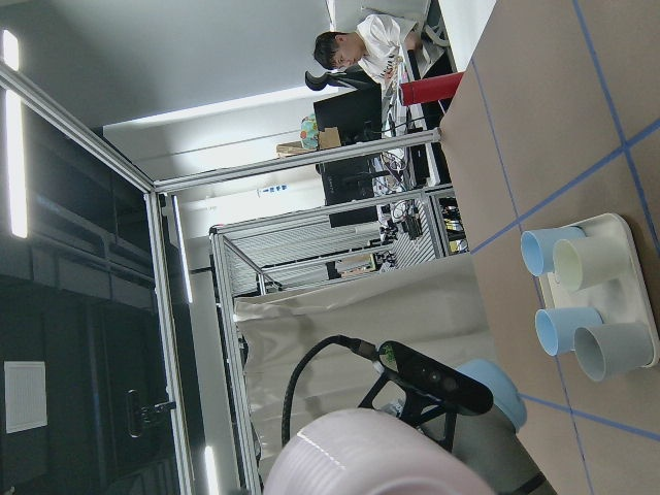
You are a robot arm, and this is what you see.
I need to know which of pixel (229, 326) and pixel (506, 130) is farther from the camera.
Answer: Pixel (229, 326)
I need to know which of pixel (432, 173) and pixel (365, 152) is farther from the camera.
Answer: Pixel (432, 173)
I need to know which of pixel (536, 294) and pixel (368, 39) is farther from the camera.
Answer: Pixel (368, 39)
